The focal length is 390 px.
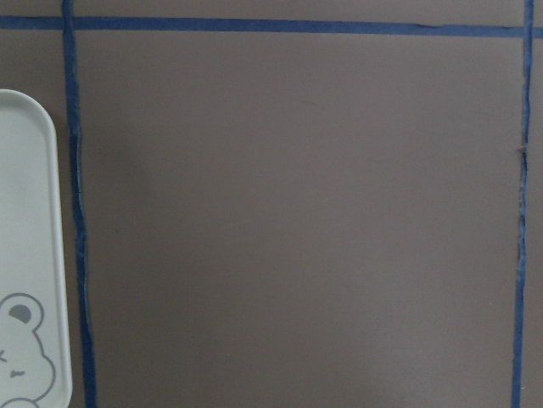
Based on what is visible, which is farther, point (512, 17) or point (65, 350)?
point (512, 17)

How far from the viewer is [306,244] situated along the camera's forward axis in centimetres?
34.9

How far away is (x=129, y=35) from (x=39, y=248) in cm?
18.2

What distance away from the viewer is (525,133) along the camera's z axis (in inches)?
14.79

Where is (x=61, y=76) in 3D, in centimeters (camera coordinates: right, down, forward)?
(-16.4, -10.0, 30.6)

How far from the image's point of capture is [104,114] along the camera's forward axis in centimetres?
31.3

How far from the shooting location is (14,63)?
30.0cm

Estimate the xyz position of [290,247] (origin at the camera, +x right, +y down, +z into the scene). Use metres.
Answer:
(0.016, 0.037, 0.347)

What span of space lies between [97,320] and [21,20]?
24.1cm

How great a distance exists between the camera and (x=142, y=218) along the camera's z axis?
0.324 m

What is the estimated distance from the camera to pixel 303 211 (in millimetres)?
346

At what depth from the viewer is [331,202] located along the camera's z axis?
35.0 cm

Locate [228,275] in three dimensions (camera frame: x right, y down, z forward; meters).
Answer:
(-0.037, 0.060, 0.340)

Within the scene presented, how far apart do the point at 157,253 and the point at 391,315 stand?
8.64 inches

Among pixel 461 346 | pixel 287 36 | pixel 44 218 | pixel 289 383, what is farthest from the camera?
pixel 461 346

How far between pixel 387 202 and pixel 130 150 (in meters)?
0.227

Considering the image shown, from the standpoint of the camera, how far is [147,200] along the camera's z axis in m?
0.324

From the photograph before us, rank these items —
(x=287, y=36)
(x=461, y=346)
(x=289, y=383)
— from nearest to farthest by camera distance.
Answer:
(x=287, y=36) → (x=289, y=383) → (x=461, y=346)

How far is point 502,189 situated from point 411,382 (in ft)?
0.668

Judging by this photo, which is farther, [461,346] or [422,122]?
[461,346]

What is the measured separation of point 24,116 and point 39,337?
0.175 meters

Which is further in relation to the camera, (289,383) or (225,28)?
(289,383)

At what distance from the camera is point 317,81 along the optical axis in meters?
0.339
